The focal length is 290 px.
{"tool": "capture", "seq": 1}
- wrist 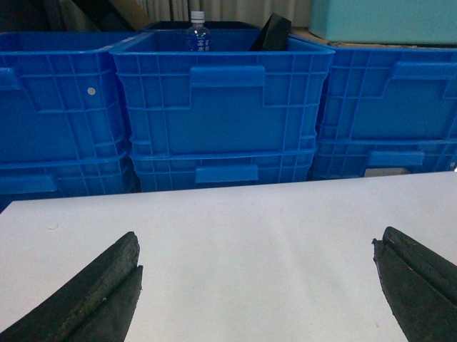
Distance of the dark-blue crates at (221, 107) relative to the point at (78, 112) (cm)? 20.1 centimetres
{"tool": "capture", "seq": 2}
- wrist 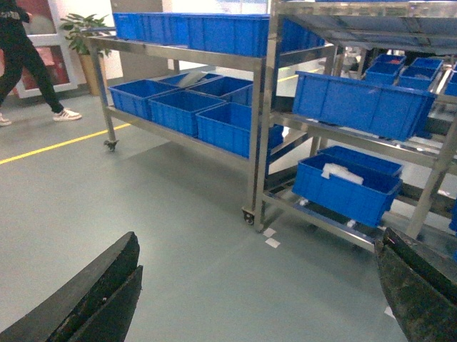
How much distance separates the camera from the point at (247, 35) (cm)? 122.1 centimetres
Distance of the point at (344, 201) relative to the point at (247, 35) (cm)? 83.4 centimetres
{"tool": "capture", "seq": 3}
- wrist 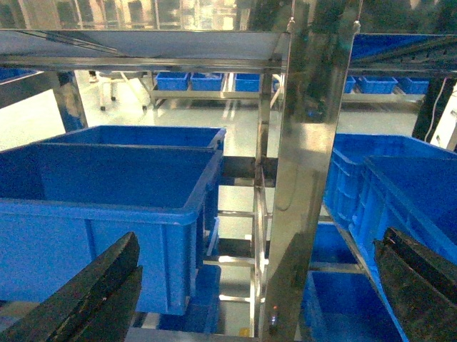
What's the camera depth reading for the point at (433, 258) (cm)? 8.1 centimetres
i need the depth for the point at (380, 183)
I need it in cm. 48.2 centimetres
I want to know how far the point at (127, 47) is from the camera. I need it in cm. 32.0 centimetres
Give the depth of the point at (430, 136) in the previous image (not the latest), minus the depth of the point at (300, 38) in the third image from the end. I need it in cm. 48.8 centimetres
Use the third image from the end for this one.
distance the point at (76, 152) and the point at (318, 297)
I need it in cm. 39.1 centimetres
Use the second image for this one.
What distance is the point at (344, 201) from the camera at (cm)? 128.1 centimetres
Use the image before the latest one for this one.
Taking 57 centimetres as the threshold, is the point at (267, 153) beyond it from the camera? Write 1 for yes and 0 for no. 1
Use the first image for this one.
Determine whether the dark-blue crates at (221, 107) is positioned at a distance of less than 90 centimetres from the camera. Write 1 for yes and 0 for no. 1
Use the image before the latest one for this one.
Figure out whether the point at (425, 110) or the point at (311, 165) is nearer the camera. the point at (425, 110)
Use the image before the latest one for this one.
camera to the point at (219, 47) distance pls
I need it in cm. 135.2 centimetres
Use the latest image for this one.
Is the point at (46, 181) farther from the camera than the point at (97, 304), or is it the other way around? the point at (46, 181)
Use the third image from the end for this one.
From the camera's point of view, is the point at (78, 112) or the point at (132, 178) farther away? the point at (132, 178)
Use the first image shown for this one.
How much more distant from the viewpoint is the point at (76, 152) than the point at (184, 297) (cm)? 13.6 centimetres
